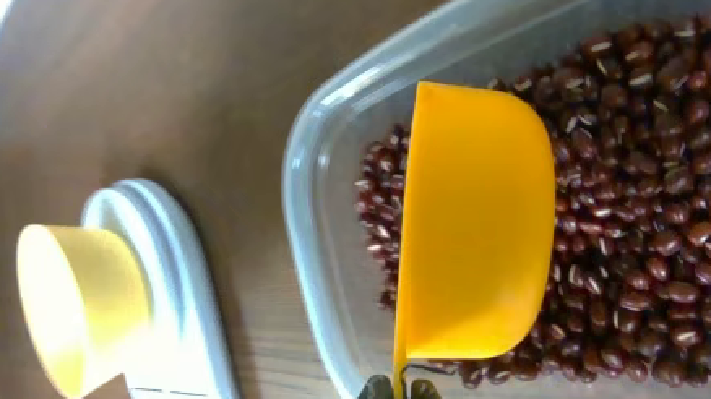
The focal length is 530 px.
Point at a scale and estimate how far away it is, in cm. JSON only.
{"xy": [180, 385], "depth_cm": 38.0}
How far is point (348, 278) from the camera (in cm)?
18.2
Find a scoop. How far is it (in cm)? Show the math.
Position in the image: (478, 231)
Edge pixels: (466, 360), (489, 91)
Span in pixels = sqrt((489 - 466)^2 + (360 - 91)^2) = 270 px
True span: about 5.6 cm
Distance from the camera = focal length * true span / span in pixels = 530 * 5.6 / 270 = 11.0 cm
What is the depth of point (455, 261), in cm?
10.0
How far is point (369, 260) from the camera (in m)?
0.187
